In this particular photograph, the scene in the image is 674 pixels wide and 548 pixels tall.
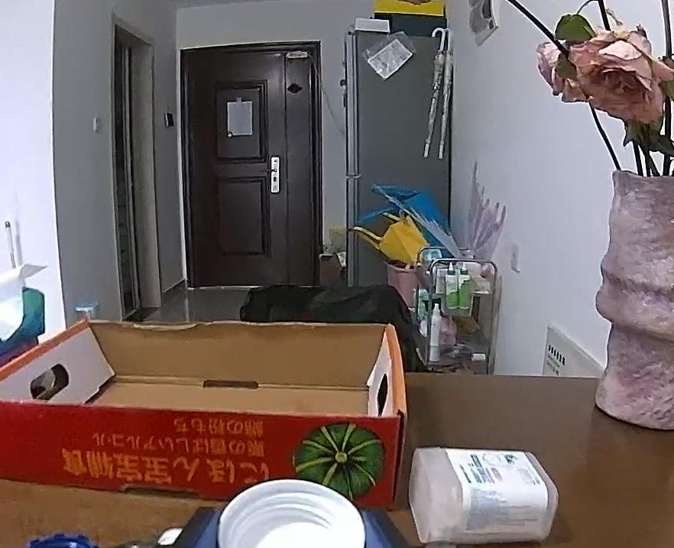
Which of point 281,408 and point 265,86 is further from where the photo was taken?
point 265,86

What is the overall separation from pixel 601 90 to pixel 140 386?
50.9cm

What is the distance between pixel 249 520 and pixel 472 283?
186.2 centimetres

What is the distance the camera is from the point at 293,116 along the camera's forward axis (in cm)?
463.1

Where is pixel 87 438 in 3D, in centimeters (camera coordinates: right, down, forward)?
(-17.0, 10.8, 35.0)

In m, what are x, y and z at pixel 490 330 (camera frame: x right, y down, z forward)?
(0.567, 0.194, 2.041)

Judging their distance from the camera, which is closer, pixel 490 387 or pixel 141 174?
pixel 490 387

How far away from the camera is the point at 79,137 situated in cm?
284.2

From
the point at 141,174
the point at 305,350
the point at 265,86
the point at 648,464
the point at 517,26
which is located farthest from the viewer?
the point at 265,86

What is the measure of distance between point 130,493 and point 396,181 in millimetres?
2788

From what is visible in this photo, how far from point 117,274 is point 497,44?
8.549ft

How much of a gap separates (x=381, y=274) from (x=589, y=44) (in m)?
2.660

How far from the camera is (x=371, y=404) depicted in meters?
0.519

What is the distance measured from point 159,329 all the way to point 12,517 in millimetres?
275

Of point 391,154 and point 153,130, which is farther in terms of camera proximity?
point 153,130

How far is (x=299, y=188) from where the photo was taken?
4.726m

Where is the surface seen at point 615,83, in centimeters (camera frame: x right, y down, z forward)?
(19.0, -13.9, 34.4)

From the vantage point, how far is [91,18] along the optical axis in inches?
112.92

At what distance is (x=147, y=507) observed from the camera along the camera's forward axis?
13.52 inches

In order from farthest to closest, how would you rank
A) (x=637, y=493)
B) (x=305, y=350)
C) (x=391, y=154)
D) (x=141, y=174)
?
(x=141, y=174)
(x=391, y=154)
(x=305, y=350)
(x=637, y=493)

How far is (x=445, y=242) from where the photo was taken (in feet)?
7.638

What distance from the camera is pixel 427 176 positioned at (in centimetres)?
302.6

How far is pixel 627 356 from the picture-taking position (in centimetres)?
49.8
